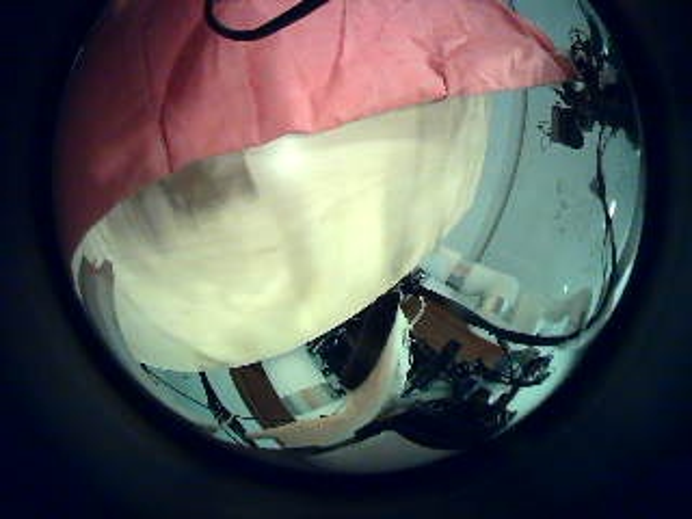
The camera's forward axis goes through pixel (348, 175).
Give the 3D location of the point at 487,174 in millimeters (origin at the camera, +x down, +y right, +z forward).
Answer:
(-7, 891, 846)

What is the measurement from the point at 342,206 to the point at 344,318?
235 millimetres

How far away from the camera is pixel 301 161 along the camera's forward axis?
0.11 meters

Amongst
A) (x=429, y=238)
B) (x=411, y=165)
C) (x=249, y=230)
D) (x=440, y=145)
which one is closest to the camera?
(x=249, y=230)

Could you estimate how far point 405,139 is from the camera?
0.576 feet

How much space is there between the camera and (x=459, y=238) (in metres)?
1.08

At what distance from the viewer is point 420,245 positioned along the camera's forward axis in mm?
309

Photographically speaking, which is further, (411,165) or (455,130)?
(455,130)

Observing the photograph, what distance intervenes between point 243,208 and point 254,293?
87 mm

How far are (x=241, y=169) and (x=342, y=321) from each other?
0.30 m

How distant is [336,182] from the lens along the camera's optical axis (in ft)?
0.44

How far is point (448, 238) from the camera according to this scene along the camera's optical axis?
1.16 meters

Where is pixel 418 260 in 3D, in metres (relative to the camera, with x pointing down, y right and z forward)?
(0.200, 0.164, 0.338)

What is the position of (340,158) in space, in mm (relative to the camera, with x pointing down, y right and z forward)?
(-13, -6, 131)

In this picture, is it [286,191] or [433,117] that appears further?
[433,117]

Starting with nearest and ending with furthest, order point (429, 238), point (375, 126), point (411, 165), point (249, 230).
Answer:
point (249, 230) → point (375, 126) → point (411, 165) → point (429, 238)

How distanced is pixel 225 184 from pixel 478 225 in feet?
4.50

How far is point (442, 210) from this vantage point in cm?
32.9

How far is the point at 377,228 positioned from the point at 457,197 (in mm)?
324

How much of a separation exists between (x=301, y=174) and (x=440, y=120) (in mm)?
213

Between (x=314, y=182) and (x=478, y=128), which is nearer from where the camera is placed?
(x=314, y=182)

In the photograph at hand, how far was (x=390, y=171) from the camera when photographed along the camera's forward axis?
17.5 centimetres

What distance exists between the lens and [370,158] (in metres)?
0.15
